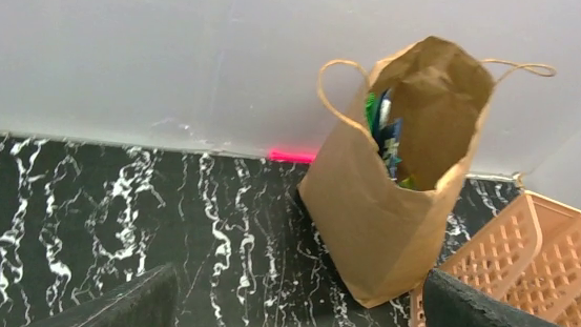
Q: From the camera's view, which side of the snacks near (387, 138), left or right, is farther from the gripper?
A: Right.
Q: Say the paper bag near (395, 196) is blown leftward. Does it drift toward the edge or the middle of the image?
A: The middle.
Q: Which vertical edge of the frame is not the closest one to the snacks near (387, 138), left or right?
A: Left.
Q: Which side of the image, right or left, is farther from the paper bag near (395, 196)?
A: Left.
